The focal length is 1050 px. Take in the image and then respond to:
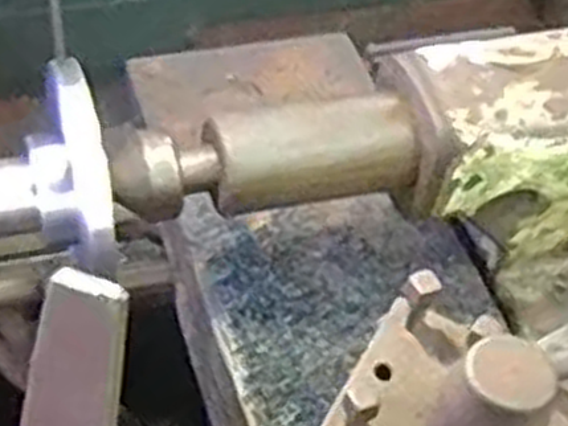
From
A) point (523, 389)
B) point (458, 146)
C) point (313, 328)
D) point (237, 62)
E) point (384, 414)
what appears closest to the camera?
point (523, 389)

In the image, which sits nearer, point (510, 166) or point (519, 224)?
point (510, 166)

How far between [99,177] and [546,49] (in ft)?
1.05

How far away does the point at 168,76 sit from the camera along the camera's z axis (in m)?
0.96

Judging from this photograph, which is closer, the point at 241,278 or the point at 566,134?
the point at 566,134

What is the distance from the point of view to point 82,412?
267 mm

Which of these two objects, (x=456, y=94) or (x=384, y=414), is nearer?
(x=384, y=414)

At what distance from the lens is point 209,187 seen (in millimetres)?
695

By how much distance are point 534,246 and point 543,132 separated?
0.15 meters

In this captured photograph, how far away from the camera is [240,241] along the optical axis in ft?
2.75

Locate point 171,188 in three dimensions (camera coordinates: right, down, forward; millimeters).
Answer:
(-72, -16, 674)

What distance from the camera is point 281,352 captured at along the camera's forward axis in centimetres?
77.0

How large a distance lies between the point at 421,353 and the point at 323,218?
0.31m

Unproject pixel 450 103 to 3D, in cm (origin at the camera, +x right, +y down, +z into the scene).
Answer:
(10.8, -7.1, 70.1)

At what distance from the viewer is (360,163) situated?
71.5 centimetres

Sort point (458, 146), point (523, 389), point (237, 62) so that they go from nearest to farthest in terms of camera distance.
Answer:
point (523, 389) → point (458, 146) → point (237, 62)

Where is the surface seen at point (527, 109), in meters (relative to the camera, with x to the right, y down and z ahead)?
(0.159, -0.068, 0.709)

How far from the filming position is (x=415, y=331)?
56.9 centimetres

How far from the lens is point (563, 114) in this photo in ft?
2.36

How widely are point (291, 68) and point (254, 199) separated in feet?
1.05

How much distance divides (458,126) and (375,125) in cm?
5.6

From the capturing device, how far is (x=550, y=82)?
2.389 ft

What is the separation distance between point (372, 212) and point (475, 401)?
1.418ft
